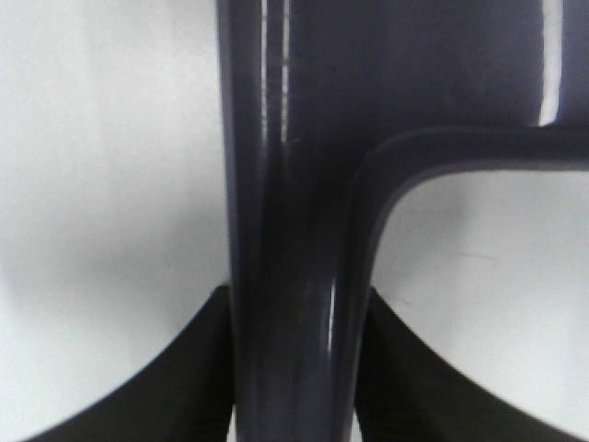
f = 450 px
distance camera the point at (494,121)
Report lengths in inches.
Depth: 3.9 inches.

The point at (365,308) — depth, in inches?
Its depth is about 4.1 inches.

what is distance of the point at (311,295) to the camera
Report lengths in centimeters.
It's 11.5 centimeters away.

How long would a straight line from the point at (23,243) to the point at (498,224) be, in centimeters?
Somewhere around 11.8 centimeters.

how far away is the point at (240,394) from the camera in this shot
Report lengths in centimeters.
Approximately 12.8 centimeters.

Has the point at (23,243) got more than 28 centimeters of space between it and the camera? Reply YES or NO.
NO

